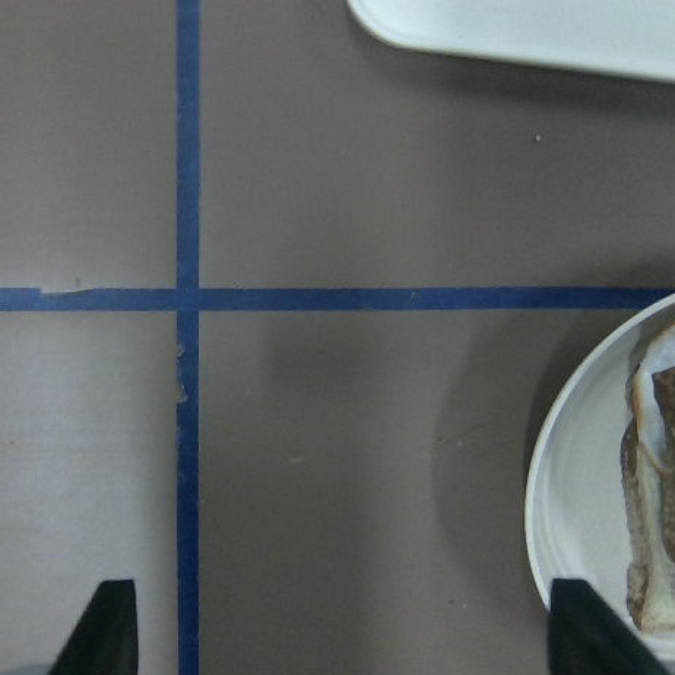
left or right of the gripper, the plate at [574, 503]?
I'd say right.

Tell me how much farther the gripper must advance to line up with the plate at [574, 503]. (in meters)
Still 0.156 m.

